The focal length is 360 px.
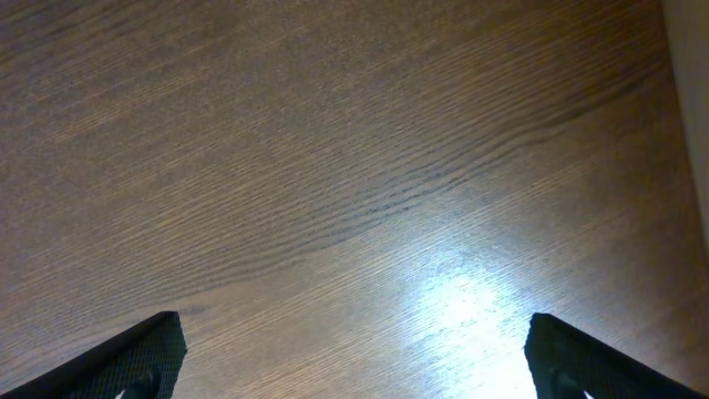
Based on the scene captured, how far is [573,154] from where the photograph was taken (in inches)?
10.18

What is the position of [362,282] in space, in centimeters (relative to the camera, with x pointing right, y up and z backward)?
(0.8, -6.0, -25.8)

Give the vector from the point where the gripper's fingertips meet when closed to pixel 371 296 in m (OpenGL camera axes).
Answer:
(0.015, -0.037, -0.167)

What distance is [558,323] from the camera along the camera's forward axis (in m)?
0.083

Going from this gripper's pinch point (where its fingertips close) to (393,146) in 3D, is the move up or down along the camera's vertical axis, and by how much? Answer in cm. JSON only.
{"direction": "up", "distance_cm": 6.9}

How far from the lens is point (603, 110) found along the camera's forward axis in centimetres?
25.4

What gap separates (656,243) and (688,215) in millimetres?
33

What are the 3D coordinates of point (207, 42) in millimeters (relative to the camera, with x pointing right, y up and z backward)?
(-84, 91, -209)

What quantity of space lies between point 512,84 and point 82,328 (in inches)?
13.05

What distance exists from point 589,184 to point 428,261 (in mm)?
135

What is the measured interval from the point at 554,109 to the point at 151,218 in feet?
0.919

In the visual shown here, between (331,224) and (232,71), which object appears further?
(331,224)

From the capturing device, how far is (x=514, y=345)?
0.290m

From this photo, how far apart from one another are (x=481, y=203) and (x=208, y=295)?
0.201 m

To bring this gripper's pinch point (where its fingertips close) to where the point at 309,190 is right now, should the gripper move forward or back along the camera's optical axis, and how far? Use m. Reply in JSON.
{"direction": "forward", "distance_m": 0.143}

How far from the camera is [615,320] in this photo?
299mm

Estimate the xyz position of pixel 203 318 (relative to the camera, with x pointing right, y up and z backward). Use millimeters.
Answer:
(-103, -84, -248)

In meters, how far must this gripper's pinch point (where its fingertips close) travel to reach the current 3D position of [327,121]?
0.159

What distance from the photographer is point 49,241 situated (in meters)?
0.222

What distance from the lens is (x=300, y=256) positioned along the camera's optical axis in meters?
0.247

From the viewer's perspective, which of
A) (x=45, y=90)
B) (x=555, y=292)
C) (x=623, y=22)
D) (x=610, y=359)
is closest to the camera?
(x=610, y=359)

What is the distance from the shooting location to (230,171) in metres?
0.228

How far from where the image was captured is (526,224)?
0.874ft

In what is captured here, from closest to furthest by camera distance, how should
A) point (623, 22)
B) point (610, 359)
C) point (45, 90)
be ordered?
1. point (610, 359)
2. point (45, 90)
3. point (623, 22)

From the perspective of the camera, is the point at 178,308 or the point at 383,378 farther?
the point at 383,378

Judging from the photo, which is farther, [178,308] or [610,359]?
[178,308]

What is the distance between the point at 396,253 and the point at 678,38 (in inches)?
9.53
